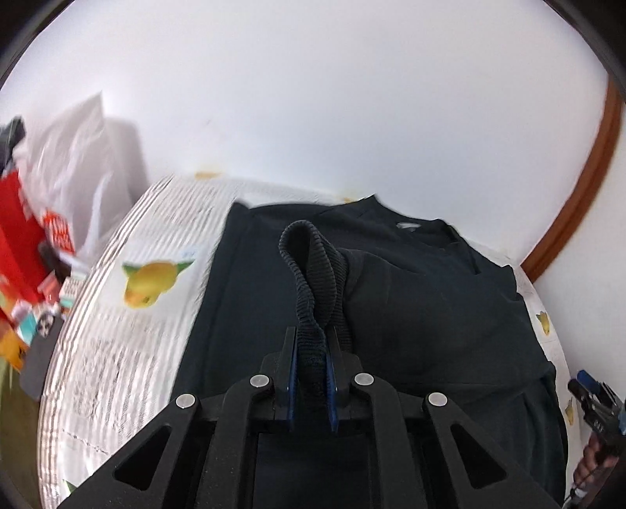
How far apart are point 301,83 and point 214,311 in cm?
30.1

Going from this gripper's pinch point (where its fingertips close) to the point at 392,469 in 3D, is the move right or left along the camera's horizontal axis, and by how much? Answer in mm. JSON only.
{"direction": "right", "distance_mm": 20}

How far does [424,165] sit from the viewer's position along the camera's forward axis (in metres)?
0.342

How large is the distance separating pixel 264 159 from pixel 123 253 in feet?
0.799

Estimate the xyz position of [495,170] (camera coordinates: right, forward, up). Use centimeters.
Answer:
(35.9, 32.8, 19.1)

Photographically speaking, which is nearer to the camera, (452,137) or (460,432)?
(460,432)

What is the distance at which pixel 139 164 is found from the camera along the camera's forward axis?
31.8 cm

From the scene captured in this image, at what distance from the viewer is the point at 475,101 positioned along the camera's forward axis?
0.241 metres

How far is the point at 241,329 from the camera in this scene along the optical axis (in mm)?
175

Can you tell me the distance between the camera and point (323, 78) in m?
0.249

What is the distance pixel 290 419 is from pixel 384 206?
360 mm

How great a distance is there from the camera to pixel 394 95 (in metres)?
0.261

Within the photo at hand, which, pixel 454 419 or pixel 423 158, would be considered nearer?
pixel 454 419

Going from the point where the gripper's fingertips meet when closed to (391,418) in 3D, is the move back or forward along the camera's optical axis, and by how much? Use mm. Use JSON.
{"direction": "back", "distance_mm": 74}

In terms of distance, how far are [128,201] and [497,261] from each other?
30.43 inches

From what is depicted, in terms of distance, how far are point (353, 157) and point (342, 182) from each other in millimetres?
48

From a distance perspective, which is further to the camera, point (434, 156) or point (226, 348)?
point (434, 156)

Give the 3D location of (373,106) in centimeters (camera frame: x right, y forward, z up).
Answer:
(9.3, 27.6, 23.3)

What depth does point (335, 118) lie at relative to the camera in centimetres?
29.3

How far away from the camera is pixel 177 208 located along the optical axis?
27.3 centimetres

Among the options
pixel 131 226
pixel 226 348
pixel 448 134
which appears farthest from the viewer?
pixel 448 134

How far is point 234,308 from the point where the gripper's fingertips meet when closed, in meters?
0.082

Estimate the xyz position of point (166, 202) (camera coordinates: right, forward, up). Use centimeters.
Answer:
(-19.1, 27.6, 9.1)

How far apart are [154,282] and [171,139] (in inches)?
9.87

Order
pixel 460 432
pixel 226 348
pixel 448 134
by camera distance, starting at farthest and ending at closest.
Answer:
1. pixel 448 134
2. pixel 226 348
3. pixel 460 432

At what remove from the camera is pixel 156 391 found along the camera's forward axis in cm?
13.9

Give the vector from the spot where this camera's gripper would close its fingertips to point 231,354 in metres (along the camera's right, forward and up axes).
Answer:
(-0.054, 0.028, -0.025)
